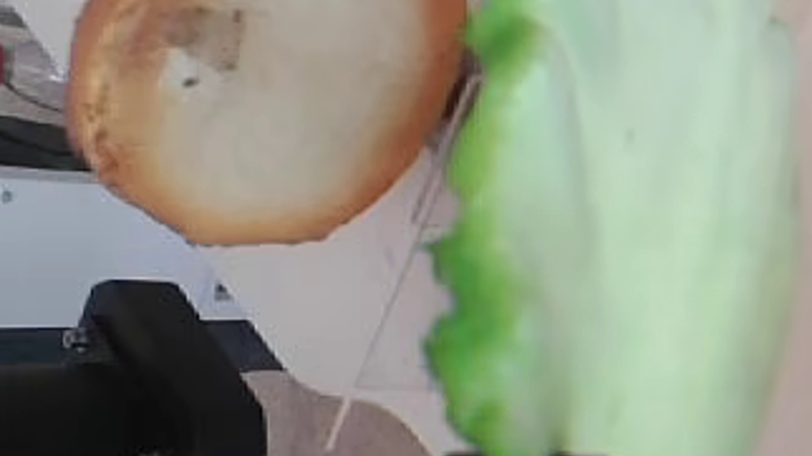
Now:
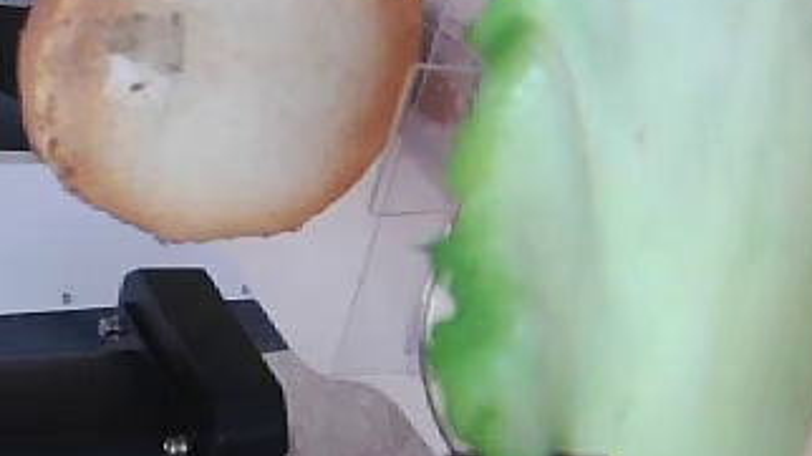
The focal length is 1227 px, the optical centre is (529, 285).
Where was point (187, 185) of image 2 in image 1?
[225, 186]
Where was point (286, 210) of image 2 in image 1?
[313, 218]
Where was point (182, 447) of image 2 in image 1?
out of view
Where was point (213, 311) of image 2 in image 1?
[189, 328]
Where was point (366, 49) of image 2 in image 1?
[411, 60]
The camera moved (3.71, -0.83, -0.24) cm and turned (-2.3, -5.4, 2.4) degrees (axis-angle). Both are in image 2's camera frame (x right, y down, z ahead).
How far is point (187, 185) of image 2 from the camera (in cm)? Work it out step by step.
Same point in image 1: (225, 186)
Lens distortion: small
With the camera's turn undone = (225, 186) rotated by (2.3, 5.4, -2.4) degrees = (340, 149)
Disparity in x = 340 - 187 = 153 px
Pixels from centre = 340 - 529 = -189 px
Depth = (focal length * move right - pixels from centre * move ahead) / disparity = (1227 * 3.71 - (-189) * (-0.24)) / 153 = (4552.17 - 45.36) / 153 = 4506.81 / 153 = 29.5 cm
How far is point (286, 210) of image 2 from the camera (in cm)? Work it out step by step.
Same point in image 1: (313, 218)
Lens distortion: small
With the camera's turn undone = (313, 218) rotated by (2.3, 5.4, -2.4) degrees = (427, 176)
Disparity in x = 427 - 286 = 141 px
Pixels from centre = 427 - 529 = -102 px
Depth = (focal length * move right - pixels from centre * move ahead) / disparity = (1227 * 3.71 - (-102) * (-0.24)) / 141 = (4552.17 - 24.48) / 141 = 4527.69 / 141 = 32.1 cm
